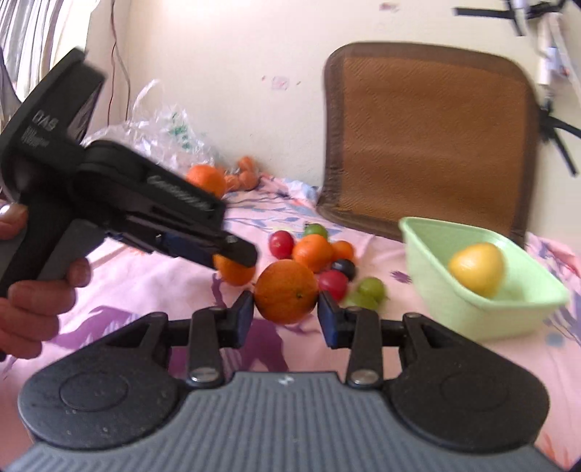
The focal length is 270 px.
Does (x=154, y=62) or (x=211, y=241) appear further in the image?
(x=154, y=62)

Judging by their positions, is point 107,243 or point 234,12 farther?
point 234,12

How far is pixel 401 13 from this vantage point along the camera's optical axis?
1.036 feet

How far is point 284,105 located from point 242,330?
476 millimetres

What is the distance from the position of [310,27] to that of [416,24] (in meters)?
0.195

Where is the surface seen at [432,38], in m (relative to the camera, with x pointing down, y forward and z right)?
(-0.323, 0.312, 0.248)

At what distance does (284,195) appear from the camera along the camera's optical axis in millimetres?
512

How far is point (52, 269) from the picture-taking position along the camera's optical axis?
0.108m

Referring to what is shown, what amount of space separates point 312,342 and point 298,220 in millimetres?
239

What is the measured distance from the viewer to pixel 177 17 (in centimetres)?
49.8

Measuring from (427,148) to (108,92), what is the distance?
0.867 meters

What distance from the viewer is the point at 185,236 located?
15.8 cm

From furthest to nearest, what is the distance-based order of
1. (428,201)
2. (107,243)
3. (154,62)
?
(154,62) > (428,201) > (107,243)

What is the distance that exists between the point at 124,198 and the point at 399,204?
413 millimetres

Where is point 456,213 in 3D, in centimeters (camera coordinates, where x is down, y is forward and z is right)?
(-3.2, 38.1, 28.6)

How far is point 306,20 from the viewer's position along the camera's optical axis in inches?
15.47

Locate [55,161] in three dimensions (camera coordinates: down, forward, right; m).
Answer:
(-0.034, 0.093, -0.109)

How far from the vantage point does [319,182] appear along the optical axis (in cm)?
50.8

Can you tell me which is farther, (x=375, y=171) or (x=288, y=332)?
(x=375, y=171)

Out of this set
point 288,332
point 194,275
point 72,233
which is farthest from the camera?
point 194,275

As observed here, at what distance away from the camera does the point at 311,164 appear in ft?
1.649

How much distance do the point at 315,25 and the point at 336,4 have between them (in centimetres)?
5.9

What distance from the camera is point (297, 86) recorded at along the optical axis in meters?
0.455
